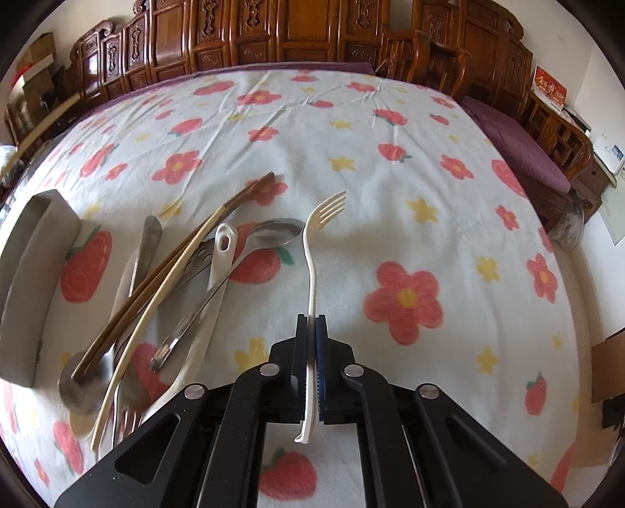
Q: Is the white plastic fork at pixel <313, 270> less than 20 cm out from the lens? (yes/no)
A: yes
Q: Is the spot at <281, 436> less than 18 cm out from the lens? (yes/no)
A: yes
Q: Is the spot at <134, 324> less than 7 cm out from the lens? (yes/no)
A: no
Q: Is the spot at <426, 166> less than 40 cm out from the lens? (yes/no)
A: yes
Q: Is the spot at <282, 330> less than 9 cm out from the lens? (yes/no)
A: no
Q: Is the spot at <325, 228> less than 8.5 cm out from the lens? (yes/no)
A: no
